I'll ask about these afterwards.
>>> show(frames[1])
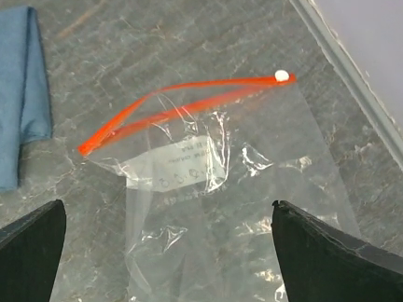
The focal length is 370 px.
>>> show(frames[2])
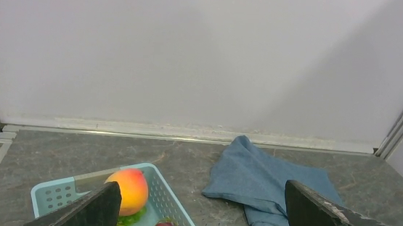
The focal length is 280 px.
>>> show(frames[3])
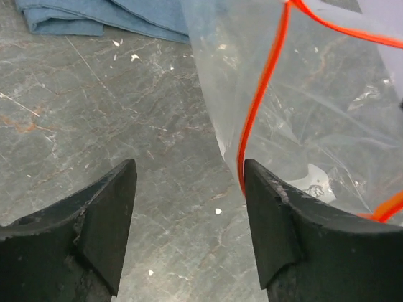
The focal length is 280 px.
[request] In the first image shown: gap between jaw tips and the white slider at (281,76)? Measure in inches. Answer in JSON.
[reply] {"answer_in": 12.6}
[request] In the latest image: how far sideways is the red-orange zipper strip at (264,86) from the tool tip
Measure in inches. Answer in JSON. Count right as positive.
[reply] {"right_in": 4.1}
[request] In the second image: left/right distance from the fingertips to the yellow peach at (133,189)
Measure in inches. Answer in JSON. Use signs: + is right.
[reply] {"right_in": -4.4}
